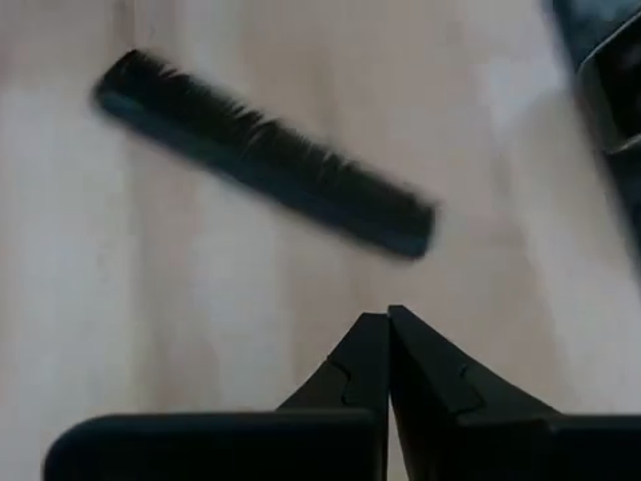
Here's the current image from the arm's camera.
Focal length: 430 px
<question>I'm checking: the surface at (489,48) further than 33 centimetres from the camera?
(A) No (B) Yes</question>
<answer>(A)</answer>
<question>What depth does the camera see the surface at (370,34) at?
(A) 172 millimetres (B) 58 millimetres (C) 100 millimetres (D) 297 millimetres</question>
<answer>(A)</answer>
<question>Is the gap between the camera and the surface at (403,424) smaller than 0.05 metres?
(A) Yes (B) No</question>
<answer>(B)</answer>
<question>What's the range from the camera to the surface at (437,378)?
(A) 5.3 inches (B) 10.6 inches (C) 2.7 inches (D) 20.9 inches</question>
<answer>(C)</answer>
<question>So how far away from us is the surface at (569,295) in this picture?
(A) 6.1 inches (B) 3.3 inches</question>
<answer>(A)</answer>
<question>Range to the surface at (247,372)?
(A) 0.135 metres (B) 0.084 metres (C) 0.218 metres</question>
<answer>(A)</answer>
